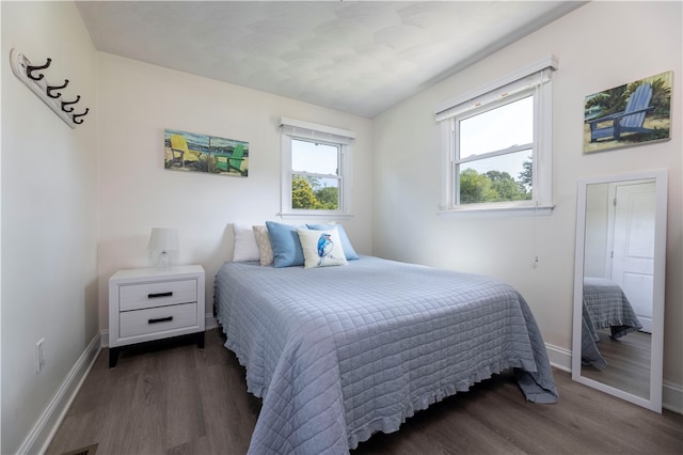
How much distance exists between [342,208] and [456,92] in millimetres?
1779

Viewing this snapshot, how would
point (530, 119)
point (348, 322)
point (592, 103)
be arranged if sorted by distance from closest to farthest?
point (348, 322) < point (592, 103) < point (530, 119)

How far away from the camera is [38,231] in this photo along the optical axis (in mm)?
1302

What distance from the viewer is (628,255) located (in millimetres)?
1673

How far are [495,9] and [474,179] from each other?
1266 mm

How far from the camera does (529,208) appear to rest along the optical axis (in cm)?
211

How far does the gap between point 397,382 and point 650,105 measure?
2066 mm

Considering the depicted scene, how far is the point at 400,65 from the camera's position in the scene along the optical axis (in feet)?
8.18

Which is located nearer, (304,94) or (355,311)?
(355,311)

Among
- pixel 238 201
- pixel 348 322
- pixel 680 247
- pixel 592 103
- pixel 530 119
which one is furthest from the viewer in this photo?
pixel 238 201

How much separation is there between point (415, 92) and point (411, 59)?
649 millimetres

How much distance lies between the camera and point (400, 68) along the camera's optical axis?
2547 millimetres

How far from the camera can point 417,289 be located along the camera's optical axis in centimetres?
154

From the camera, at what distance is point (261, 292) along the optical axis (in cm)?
158

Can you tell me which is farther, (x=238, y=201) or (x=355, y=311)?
(x=238, y=201)

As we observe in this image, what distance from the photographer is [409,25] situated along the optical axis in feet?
6.49

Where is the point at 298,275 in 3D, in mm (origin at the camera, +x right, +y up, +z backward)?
(-309, -339, -1997)

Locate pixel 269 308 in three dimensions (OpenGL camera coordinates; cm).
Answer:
(-35, -40, -137)

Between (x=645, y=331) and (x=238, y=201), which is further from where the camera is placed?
(x=238, y=201)

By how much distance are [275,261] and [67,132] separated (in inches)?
61.3

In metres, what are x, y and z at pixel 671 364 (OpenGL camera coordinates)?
(1.82, -0.75, -1.54)

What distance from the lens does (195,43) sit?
218cm

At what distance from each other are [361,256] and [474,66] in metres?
2.05
